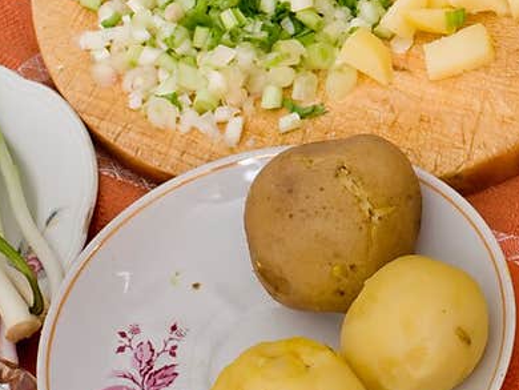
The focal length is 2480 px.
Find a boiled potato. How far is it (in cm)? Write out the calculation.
Location: (329, 220)
Edge pixels: (261, 281), (403, 152)
Span in pixels = √((403 - 261)² + (281 - 152)²) = 192 px
Physical span ≈ 7.3 cm
Distance = focal length × physical span / span in pixels = 2480 × 7.3 / 192 = 94.3 cm
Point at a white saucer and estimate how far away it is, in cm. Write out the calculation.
Location: (196, 329)
Edge pixels: (36, 370), (507, 358)
Span in pixels = √((507 - 36)² + (370 - 358)²) = 471 px
Physical span ≈ 18.3 cm
Distance = focal length × physical span / span in pixels = 2480 × 18.3 / 471 = 96.4 cm
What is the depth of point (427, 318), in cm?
90.8
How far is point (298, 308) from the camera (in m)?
0.966
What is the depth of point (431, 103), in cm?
106.3
